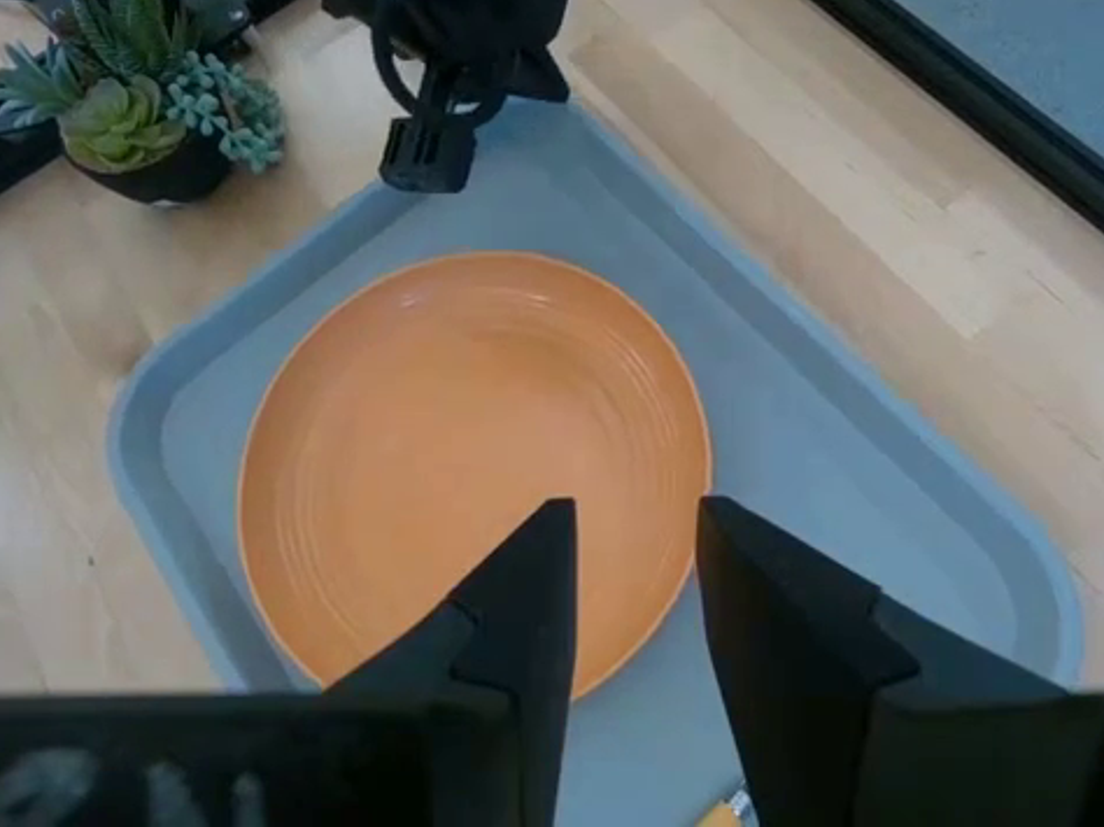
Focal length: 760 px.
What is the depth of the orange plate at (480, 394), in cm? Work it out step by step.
Physical size: about 23.9 cm
Edges: (245, 460), (708, 481)
Apparent size = sqrt((708 - 245)^2 + (481 - 460)^2) = 463 px
Distance from the camera = focal length * physical size / apparent size = 760 * 23.9 / 463 = 39.2 cm
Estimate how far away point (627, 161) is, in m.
0.464
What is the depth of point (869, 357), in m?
0.406
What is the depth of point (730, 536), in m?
0.094
